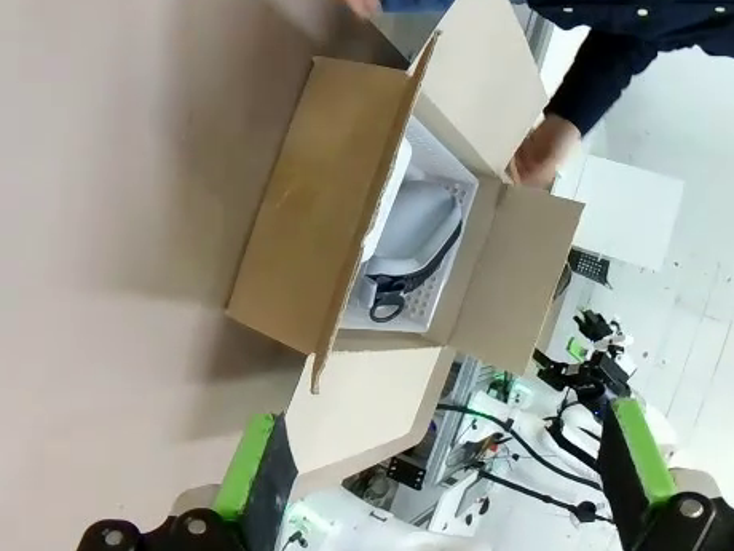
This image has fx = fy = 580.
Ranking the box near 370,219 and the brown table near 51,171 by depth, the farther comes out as the box.
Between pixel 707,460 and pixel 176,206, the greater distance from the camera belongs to pixel 707,460.
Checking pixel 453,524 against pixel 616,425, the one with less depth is pixel 616,425.
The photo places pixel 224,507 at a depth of 4.4 in.
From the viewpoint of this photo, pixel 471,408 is 81.4 in away.
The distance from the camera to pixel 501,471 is 115.2 in.
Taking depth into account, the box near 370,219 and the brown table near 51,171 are 9.3 in apart.
